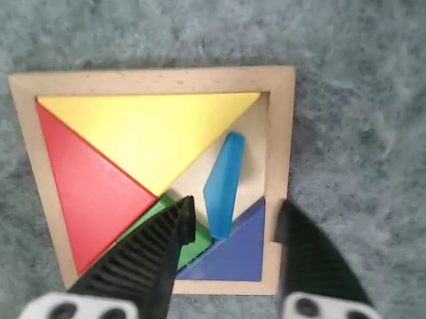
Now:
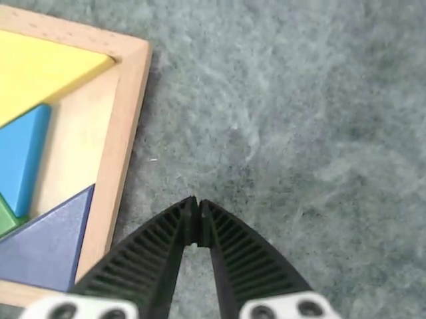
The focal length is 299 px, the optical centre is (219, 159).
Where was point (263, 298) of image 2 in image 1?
on the gripper
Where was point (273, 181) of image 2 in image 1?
[405, 167]
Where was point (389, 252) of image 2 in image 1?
out of view
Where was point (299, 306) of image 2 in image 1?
on the gripper
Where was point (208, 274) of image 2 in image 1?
[350, 249]
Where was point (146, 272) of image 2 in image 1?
on the gripper
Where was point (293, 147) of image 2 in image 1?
[425, 134]
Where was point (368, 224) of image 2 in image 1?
out of view
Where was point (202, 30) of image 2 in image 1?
[321, 40]
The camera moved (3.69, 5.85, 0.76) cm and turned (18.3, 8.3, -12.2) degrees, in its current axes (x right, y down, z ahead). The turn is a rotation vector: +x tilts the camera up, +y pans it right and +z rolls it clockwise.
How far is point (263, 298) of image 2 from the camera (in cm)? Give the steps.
Match in image 1: it moves with the camera, so can't triangulate
Depth ≈ 7.9 cm
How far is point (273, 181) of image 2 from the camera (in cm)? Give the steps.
Match in image 1: (405, 167)
Lens distortion: small
Without the rotation = (405, 167) rotated by (-18.3, -8.3, 12.2) degrees = (346, 298)
Parallax in y = 298 − 181 = 117 px
Pixels from centre = 298 − 159 = 139 px
Depth = (focal length × move down − pixels from centre × move ahead) ÷ parallax = (299 × 5.85 − 139 × 0.76) ÷ 117 = (1749.15 − 105.64) ÷ 117 = 1643.51 ÷ 117 = 14.0 cm
